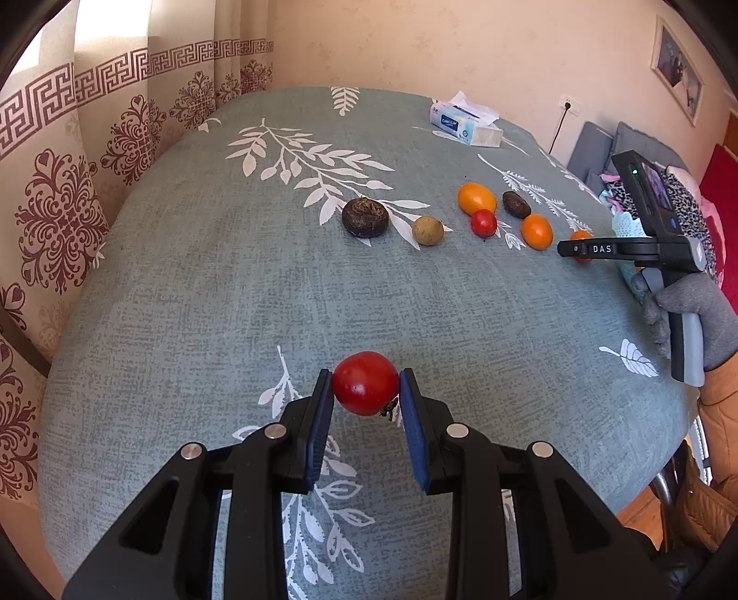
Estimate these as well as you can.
Set the gripper width for the red tomato at <366, 383>: how wide is it? (Unit: centimeters) Leave out the unit.
2.8

Distance of the grey-green tablecloth at <230, 286> from the lens? (Unit: centimeters) Leave out the unit.
18.3

I need the actual distance from the red tomato at <366, 383> to the grey-green tablecloth at <230, 286>, not the on-screen one. (Unit: centimeters) Leave out the unit.
12.7

Need depth of the red tomato at <366, 383> from the camera. (Unit: centimeters) Leave out the unit.
11.2

